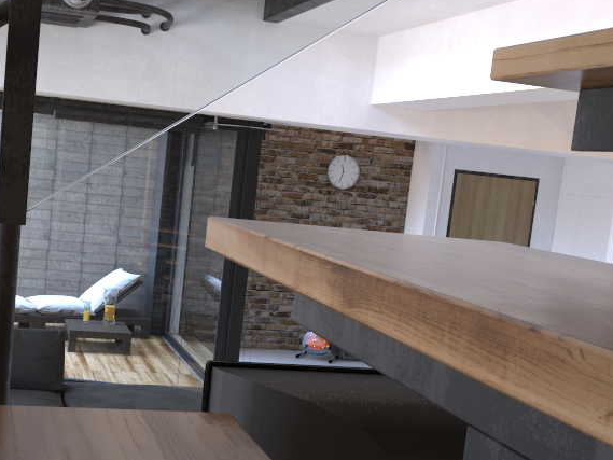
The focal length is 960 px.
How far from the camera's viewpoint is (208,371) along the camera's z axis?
3.12 ft

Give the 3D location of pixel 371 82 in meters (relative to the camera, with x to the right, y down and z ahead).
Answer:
(0.43, -0.98, 6.54)

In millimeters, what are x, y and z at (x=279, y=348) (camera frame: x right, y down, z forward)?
(-292, 1287, 10322)

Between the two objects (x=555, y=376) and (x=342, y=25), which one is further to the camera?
(x=342, y=25)

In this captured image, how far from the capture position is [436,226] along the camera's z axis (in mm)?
10268

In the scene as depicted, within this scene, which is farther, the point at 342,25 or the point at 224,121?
the point at 224,121

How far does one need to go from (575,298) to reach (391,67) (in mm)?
5915

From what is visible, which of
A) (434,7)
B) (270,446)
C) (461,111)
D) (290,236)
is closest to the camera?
(290,236)

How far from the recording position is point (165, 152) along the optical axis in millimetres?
6860

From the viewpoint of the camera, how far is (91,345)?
6.93 m

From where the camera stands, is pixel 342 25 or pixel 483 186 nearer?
pixel 342 25

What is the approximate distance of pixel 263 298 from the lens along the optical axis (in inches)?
402

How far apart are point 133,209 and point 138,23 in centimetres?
608

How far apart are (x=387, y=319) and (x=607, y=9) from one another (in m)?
4.02

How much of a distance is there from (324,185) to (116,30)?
9443 millimetres

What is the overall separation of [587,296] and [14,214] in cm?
56

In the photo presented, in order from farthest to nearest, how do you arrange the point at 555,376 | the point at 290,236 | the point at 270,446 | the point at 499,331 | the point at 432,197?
the point at 432,197 > the point at 270,446 > the point at 290,236 > the point at 499,331 > the point at 555,376

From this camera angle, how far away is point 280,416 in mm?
921

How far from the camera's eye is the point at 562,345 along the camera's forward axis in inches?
13.4

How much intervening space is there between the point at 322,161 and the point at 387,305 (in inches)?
387

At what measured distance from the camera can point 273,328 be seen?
1028 cm

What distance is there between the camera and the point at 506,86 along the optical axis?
4898 mm

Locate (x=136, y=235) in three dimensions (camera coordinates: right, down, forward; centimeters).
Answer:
(-124, 4, 689)
